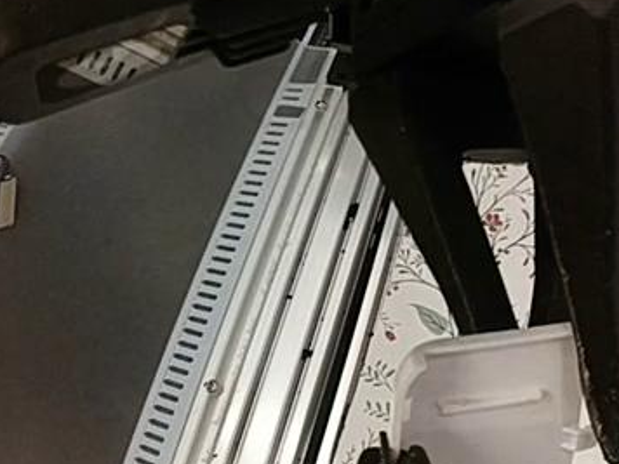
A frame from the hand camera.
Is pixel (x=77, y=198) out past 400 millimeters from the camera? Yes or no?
yes

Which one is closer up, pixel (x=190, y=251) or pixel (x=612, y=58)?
pixel (x=612, y=58)

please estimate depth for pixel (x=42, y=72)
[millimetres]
64 millimeters

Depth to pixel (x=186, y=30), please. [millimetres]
70 millimeters

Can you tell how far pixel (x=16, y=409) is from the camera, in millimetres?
471 millimeters

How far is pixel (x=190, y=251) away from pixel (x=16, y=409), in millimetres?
216 millimeters

